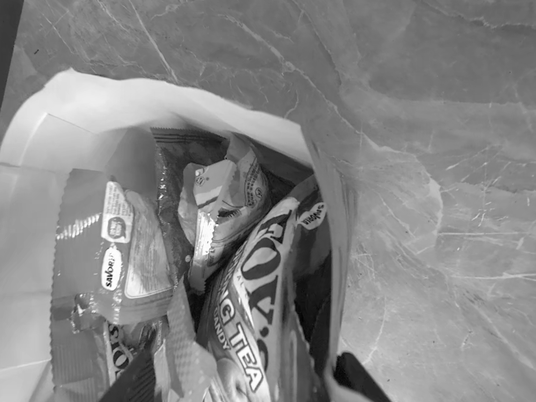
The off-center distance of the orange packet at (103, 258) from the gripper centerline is 3 in to the left.
